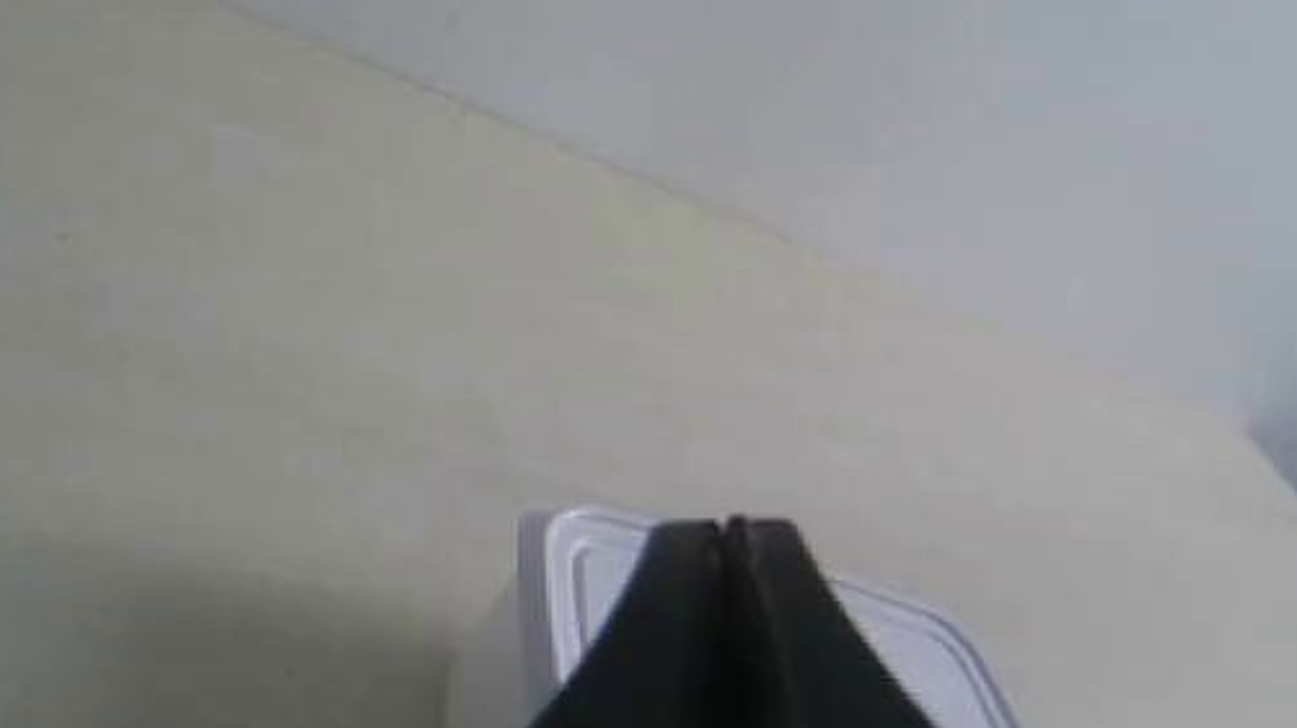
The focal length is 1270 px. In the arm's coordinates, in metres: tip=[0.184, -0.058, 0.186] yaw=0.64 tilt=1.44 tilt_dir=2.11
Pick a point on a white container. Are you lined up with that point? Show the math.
White container: pixel (591, 594)
Spot straight below the gripper: below the image
Gap right in the image: about 0.070 m
Gap up in the image: about 0.173 m
Image right, in the arm's axes = (cos(yaw), sin(yaw)) = (cos(0.64), sin(0.64)) = (0.802, 0.597)
Image up, in the arm's axes = (-sin(yaw), cos(yaw)) = (-0.597, 0.802)
Move = gap right * image right + gap up * image up = 0.070 * (0.802, 0.597) + 0.173 * (-0.597, 0.802) = (-0.047, 0.181) m
New position = tip + move = (0.184, -0.058) + (-0.047, 0.181) = (0.137, 0.123) m
Length of the move = sqrt((-0.047)^2 + 0.181^2) = 0.187 m
Lined up (within 0.02 m)? 0.187 >= 0.02, so no
